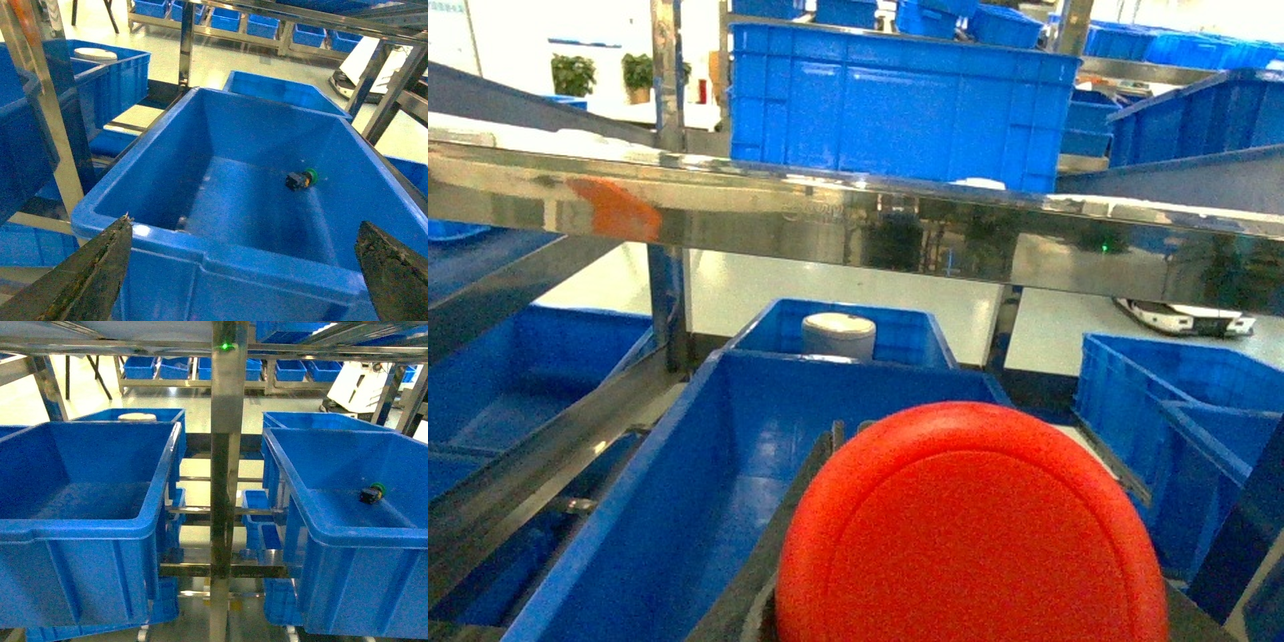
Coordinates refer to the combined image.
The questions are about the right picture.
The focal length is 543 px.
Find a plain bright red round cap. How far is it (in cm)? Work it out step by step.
Position in the image: (977, 536)
Opposite edges: (791, 521), (1141, 521)
Size in the image = 1141 − 791 = 350 px
True size ≈ 4.2 cm
Depth = focal length × true size ÷ size in the image = 543 × 4.2 ÷ 350 = 6.5 cm
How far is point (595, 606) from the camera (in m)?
0.328
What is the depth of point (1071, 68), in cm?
61.6
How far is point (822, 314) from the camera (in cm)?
104.6
